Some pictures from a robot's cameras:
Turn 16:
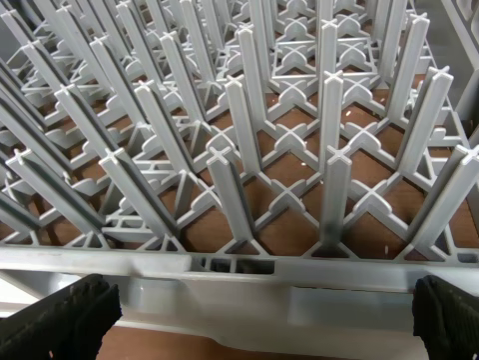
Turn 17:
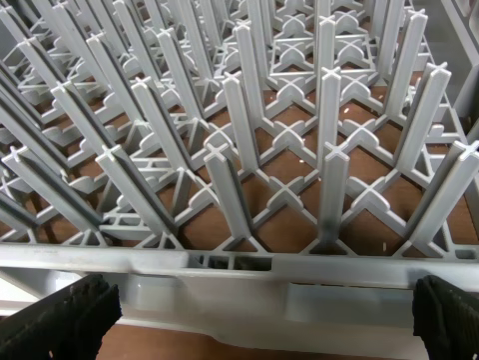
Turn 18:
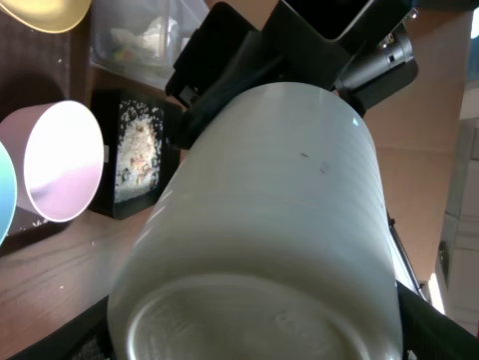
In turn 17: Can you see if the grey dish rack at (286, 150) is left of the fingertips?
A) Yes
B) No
B)

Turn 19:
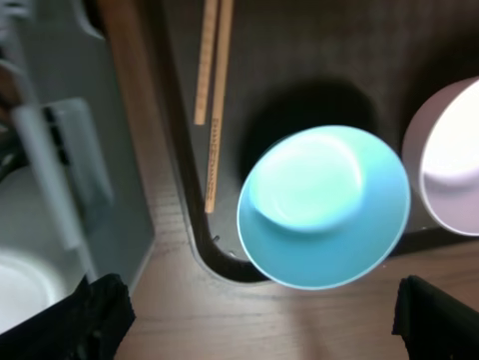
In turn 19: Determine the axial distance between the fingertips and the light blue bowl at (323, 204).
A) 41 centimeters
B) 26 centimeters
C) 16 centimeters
C)

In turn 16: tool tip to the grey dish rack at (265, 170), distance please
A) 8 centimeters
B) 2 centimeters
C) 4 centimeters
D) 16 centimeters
D)

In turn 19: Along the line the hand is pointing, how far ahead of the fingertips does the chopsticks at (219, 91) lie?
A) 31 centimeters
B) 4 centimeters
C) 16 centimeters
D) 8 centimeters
C)

